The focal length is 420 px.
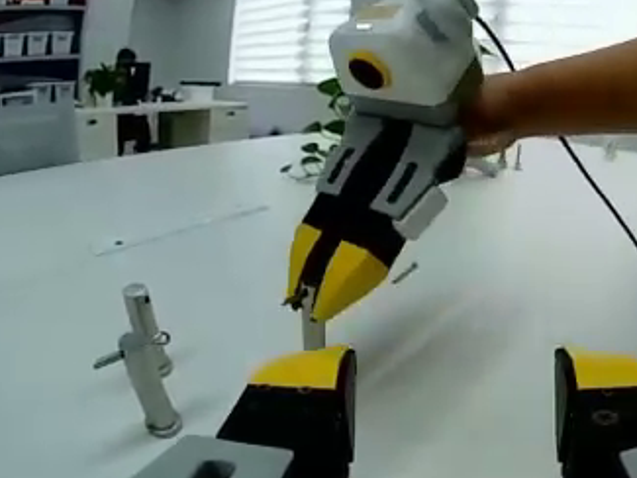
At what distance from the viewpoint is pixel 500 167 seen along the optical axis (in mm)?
993

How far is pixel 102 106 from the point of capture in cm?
292.1

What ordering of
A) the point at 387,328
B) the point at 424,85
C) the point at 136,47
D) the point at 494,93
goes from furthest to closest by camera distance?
1. the point at 136,47
2. the point at 387,328
3. the point at 494,93
4. the point at 424,85

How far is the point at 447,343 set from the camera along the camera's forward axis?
1.027 feet

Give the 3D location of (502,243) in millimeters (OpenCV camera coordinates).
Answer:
(241, 10, 507)

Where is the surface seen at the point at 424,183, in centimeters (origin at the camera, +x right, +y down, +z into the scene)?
(5.5, -2.9, 21.0)

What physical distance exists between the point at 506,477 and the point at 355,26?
25.7 centimetres

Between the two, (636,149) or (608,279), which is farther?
(636,149)

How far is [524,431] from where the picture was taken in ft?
0.700

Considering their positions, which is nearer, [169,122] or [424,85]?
[424,85]

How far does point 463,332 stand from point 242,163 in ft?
2.556

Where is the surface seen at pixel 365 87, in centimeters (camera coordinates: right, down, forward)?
(2.4, -8.3, 21.6)

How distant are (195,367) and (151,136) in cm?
422.8

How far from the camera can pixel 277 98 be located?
3.698m

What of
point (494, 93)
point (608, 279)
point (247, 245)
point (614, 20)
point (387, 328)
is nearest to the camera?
point (494, 93)

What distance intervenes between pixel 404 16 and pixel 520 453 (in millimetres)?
252

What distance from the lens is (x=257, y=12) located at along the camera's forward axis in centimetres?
374.4

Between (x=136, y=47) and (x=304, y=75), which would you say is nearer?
(x=304, y=75)

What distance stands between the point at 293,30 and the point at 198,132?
1256 millimetres

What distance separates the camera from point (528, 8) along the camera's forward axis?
6.428 ft

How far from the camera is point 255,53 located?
3855 millimetres

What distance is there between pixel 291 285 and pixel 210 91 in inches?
152.35

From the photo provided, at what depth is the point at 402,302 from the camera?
1.249ft
